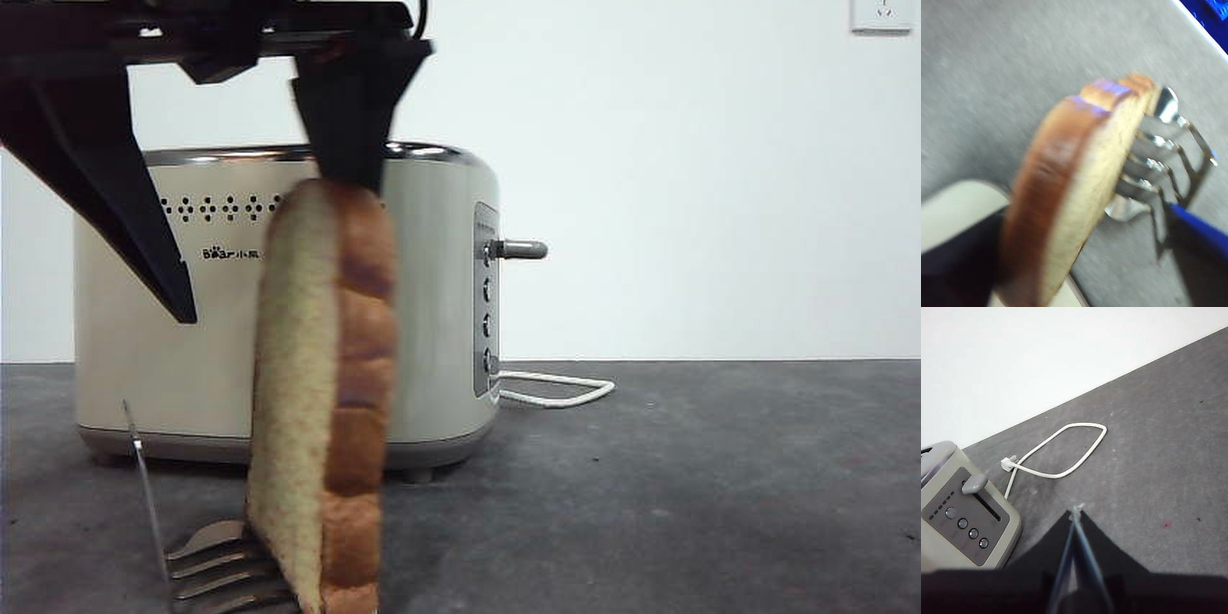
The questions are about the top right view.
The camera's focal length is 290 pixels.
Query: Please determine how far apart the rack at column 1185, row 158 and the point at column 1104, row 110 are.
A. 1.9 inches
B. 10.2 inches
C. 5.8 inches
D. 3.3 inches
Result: C
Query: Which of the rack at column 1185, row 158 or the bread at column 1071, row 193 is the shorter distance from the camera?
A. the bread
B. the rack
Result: A
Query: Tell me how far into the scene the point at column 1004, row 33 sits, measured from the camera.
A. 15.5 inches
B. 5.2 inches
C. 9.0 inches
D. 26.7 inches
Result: C
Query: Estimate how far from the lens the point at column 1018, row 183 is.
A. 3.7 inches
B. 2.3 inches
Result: A
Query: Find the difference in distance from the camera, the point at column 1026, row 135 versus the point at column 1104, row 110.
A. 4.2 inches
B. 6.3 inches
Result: B
